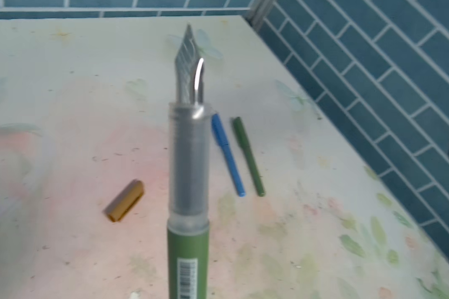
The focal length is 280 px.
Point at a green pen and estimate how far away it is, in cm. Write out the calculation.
Position in the image: (242, 137)
Endpoints: (235, 118), (262, 196)
Span in the image = √((262 - 235)² + (196 - 118)²) = 83 px
Physical span ≈ 13.3 cm
Distance = focal length · physical span / span in the image = 280 · 13.3 / 83 = 44.9 cm
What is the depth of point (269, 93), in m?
0.571
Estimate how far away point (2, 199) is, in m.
0.284
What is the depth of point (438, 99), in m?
0.522
